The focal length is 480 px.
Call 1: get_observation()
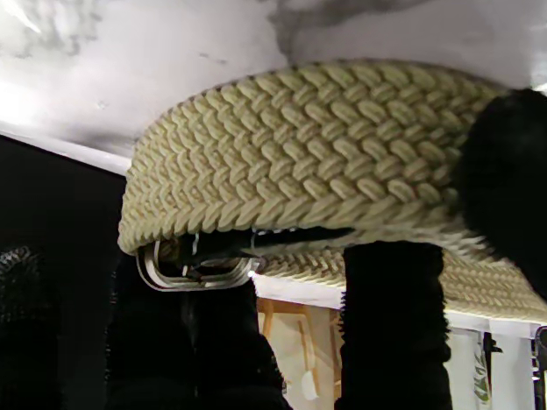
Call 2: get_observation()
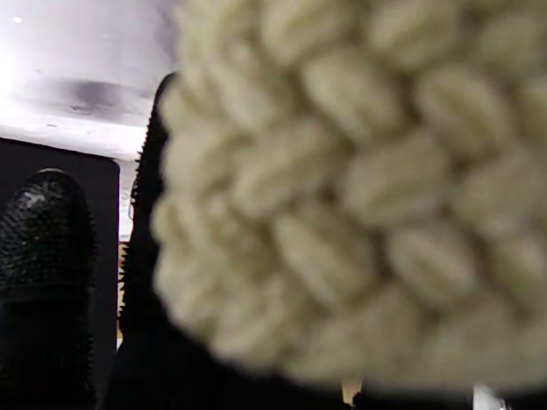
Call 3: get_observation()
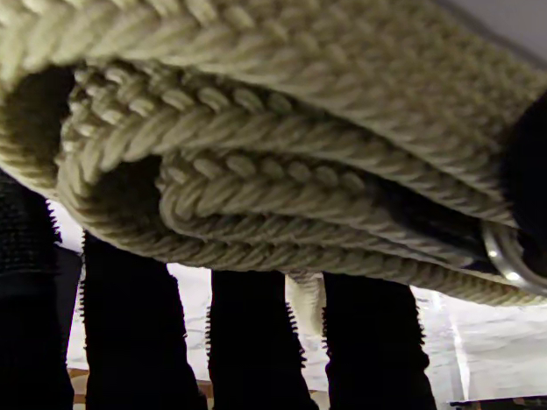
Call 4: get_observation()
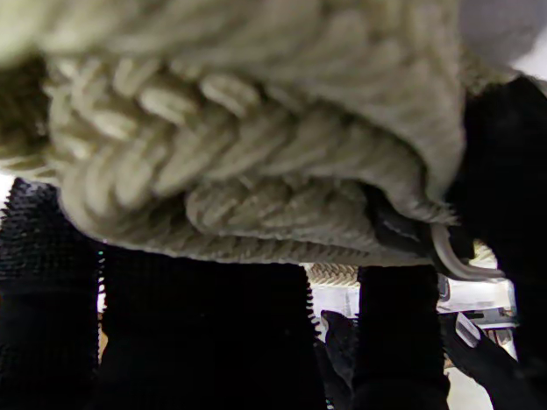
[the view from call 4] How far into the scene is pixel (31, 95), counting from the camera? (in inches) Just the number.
2.4

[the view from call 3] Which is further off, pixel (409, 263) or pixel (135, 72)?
pixel (409, 263)

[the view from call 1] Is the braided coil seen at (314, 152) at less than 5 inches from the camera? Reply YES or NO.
YES

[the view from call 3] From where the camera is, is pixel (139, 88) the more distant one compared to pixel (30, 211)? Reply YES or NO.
NO

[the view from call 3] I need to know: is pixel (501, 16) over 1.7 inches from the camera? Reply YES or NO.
YES

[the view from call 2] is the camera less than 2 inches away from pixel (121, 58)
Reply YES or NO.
NO

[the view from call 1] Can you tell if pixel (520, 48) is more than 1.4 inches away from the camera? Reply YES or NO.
YES

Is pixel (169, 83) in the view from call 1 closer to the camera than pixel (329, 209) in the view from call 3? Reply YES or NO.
NO

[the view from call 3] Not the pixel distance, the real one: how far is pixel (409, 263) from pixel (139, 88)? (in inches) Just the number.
2.6

